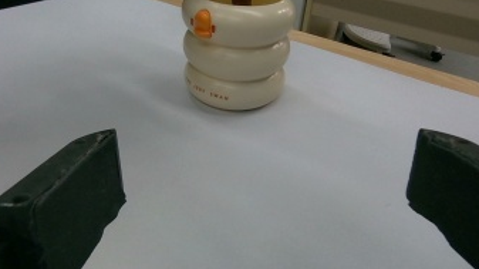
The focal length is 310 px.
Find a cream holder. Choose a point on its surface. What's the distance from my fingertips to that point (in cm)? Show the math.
Where the fingertips would meet: pixel (261, 138), depth: about 11.2 cm
Cream holder: pixel (236, 41), depth: about 25.3 cm
Ahead = object depth - fingertip depth = 25.3 - 11.2 = 14.1 cm
Right of the fingertips: about -0.9 cm
Down from the fingertips: about -7.1 cm
Straight-line distance = sqrt(ahead^2 + right^2 + down^2) = sqrt(14.1^2 + (-0.9)^2 + (-7.1)^2) = 15.8 cm
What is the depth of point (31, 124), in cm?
26.7
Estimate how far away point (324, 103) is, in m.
0.324
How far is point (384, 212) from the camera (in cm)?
21.5
